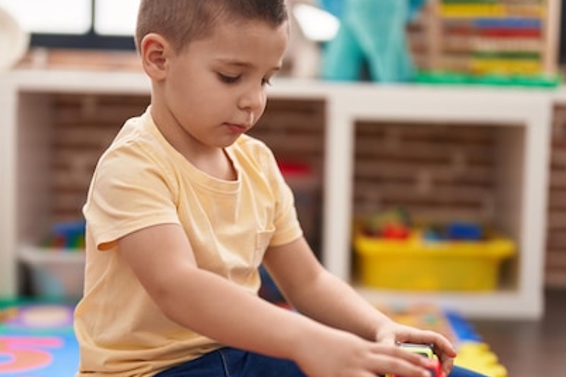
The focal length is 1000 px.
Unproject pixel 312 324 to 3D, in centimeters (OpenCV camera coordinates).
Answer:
(3, 12, 91)

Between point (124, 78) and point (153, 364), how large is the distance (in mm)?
1139

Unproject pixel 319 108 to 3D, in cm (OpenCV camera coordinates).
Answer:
(9, -21, 258)

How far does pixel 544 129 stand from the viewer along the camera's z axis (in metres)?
2.09

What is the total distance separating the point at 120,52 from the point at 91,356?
1.59m

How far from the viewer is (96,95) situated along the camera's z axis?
8.43 ft

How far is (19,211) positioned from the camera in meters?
2.18

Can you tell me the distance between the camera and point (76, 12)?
8.58 ft

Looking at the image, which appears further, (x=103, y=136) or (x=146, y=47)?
(x=103, y=136)

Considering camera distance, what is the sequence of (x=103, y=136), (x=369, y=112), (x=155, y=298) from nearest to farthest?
(x=155, y=298), (x=369, y=112), (x=103, y=136)

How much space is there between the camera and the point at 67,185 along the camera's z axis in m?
2.59

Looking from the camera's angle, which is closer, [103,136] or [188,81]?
[188,81]

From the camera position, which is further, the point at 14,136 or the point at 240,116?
the point at 14,136

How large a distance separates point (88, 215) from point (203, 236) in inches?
5.0

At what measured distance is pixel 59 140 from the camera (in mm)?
2577

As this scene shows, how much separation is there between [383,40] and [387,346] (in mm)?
1373

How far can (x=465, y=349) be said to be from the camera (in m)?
1.76

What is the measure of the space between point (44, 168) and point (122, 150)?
1453 mm

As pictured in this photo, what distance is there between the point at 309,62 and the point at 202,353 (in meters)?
1.31

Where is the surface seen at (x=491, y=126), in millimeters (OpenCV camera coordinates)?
(528, -157, 2553)

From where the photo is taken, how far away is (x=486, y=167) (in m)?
2.58

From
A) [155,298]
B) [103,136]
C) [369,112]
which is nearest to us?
[155,298]

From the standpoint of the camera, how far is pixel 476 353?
5.69ft
